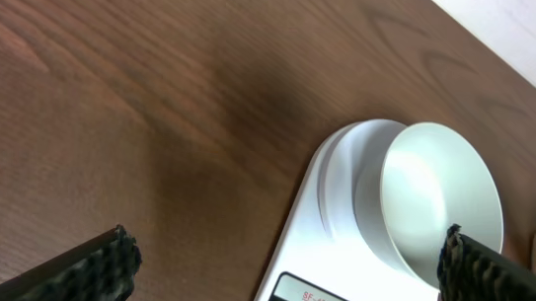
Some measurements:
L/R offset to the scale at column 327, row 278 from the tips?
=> Right by 1.0 inches
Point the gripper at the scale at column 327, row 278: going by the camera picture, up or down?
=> Down
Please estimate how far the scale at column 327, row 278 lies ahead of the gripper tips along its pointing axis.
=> 3.8 inches
